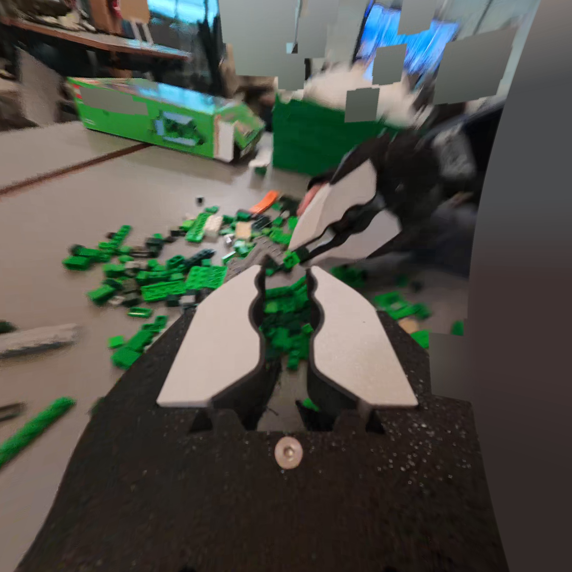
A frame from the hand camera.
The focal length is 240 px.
- Under 20 centimetres from the camera, the grey table at (93, 201)? Write 1 for yes and 0 for no.
- 0
- Estimate depth: point (452, 438). I need it in centimetres. Round it. Say it as you would aloud.
- six centimetres
- Please estimate how far the grey table at (93, 201) lies from the large green block at (309, 136). I need it in centimetres. Round it. Say it as you would aloud.
- thirty-eight centimetres
- What's the distance to the large green block at (309, 136) from the camera position, in centimetres? Round it. Say it as you would aloud.
- forty-six centimetres
- closer one? point (59, 306) / point (367, 130)
- point (59, 306)
- Which is farther away in this picture, point (184, 379) or point (128, 337)?
- point (128, 337)
